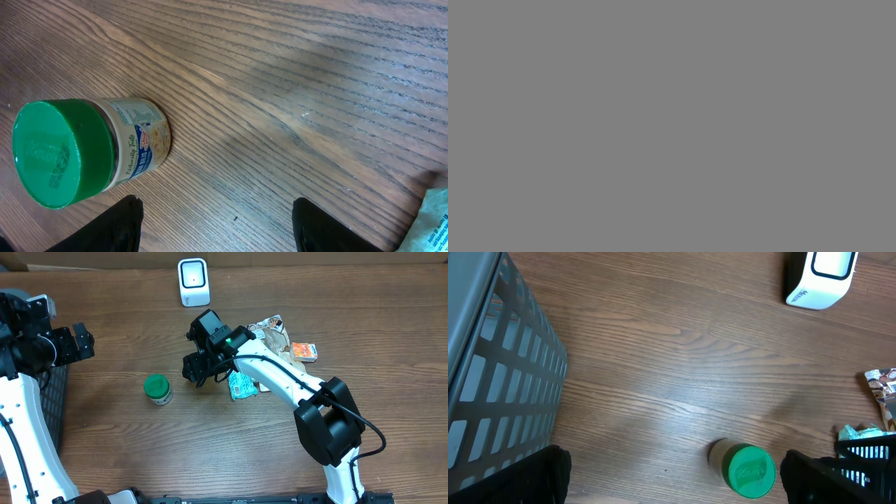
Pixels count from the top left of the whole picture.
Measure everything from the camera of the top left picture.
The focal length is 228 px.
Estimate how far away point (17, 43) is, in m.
0.277
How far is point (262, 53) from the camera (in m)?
0.160
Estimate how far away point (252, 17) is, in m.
0.159
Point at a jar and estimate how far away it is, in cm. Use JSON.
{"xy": [77, 151], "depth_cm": 12.1}
